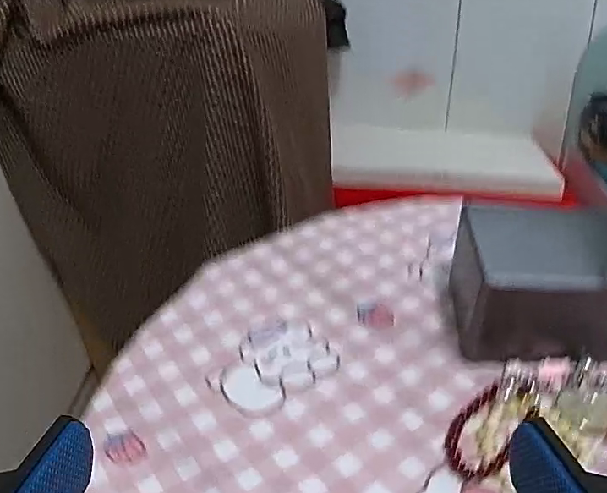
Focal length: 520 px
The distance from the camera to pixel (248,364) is thirteen inches.
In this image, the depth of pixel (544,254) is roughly twelve inches.
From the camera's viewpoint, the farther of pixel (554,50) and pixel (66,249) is pixel (554,50).
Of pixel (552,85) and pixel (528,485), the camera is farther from pixel (552,85).
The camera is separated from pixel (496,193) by forty-eight inches.
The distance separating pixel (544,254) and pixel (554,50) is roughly fifty inches.
